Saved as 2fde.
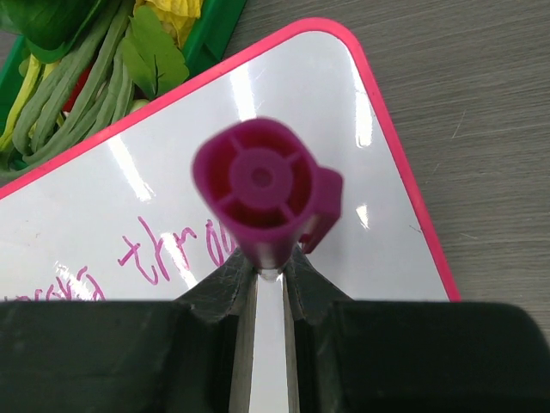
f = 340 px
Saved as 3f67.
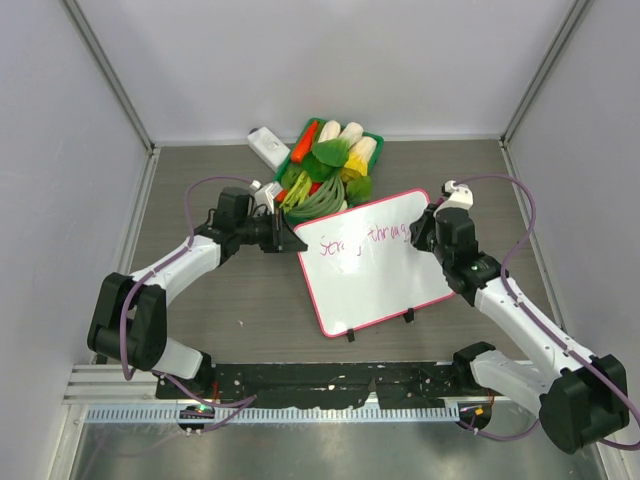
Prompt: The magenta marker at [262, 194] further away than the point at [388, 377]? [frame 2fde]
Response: yes

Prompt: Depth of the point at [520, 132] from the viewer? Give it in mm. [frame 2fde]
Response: approx. 267 mm

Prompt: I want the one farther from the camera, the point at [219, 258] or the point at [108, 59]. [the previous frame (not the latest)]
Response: the point at [108, 59]

